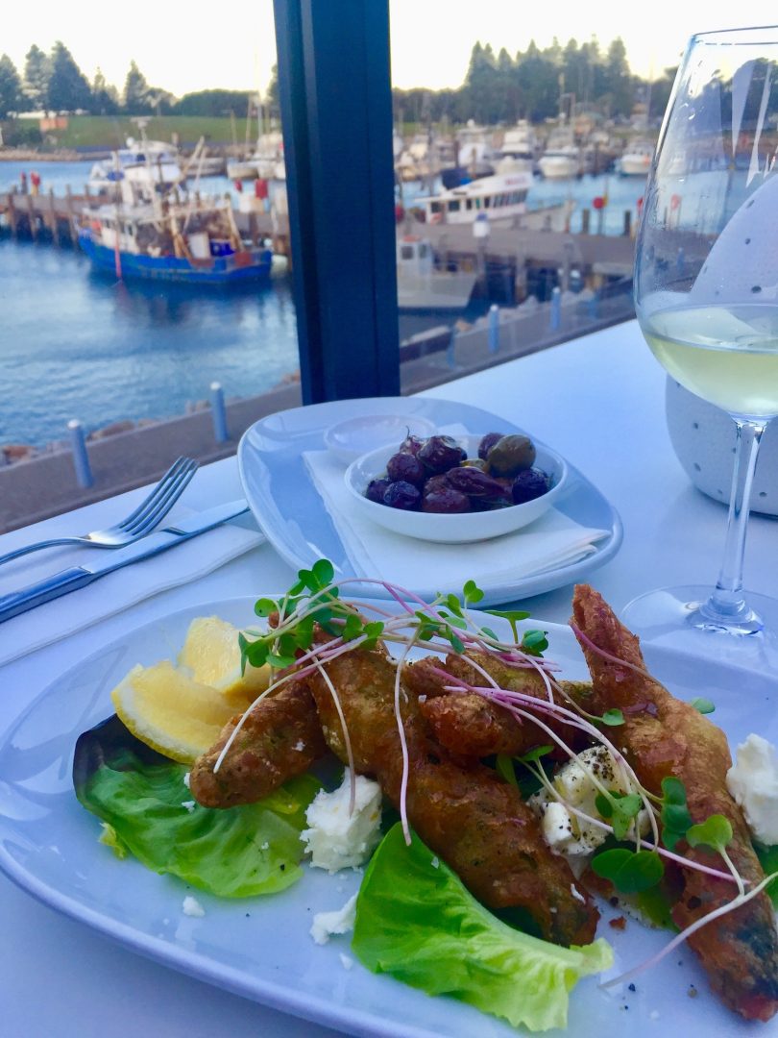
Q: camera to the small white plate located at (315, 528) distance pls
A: Looks like 25.7 inches.
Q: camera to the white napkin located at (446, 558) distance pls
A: Looks like 24.6 inches.
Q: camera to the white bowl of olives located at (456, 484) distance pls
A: Looks like 25.1 inches.
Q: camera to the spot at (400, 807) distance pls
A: Looks like 20.7 inches.
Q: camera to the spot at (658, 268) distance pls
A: Looks like 22.9 inches.
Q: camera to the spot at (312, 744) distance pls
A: Looks like 21.4 inches.
